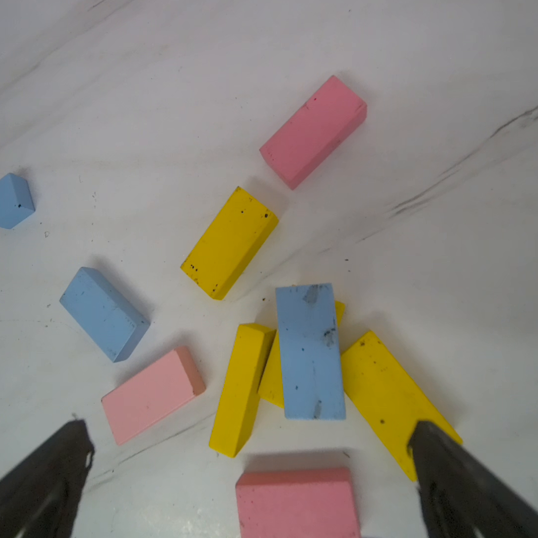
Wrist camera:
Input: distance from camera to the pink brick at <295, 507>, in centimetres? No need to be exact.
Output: Depth: 17 cm.
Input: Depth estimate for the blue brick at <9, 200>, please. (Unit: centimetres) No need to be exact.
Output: It's 26 cm away.
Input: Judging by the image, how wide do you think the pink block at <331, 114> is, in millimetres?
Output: Around 31 mm across.
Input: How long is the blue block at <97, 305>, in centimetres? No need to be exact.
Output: 6 cm or so.
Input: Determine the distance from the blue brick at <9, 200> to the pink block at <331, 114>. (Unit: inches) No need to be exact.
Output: ~10 in
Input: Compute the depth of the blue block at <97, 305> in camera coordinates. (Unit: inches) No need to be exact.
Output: It's roughly 9 in from the lens.
